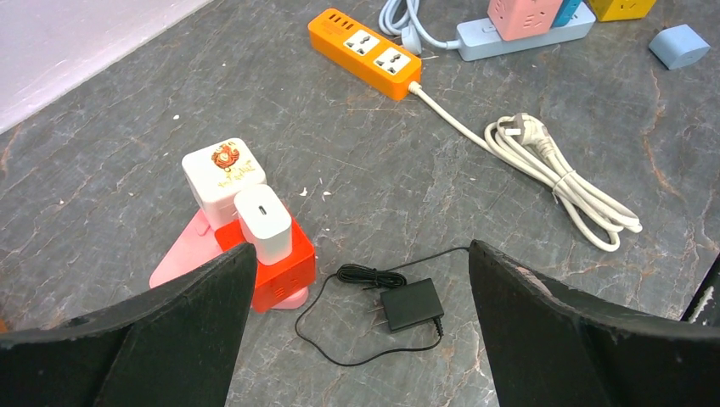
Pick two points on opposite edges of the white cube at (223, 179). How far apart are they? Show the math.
Real size ≈ 5.9 cm
Edge pixels: (193, 196), (257, 162)
Apparent size = √((257 - 193)² + (196 - 162)²) = 72 px
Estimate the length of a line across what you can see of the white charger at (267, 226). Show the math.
Real size ≈ 5.7 cm
Edge pixels: (246, 188), (285, 257)
Apparent size = √((285 - 246)² + (257 - 188)²) = 79 px
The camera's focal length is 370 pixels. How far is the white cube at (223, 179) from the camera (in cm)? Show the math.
Depth = focal length × real size / apparent size = 370 × 5.9 / 72 = 30.3 cm
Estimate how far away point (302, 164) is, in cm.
41.7
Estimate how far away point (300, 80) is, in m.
0.472
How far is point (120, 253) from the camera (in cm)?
38.1
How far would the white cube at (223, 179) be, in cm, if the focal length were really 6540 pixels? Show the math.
Depth = focal length × real size / apparent size = 6540 × 5.9 / 72 = 535.9 cm
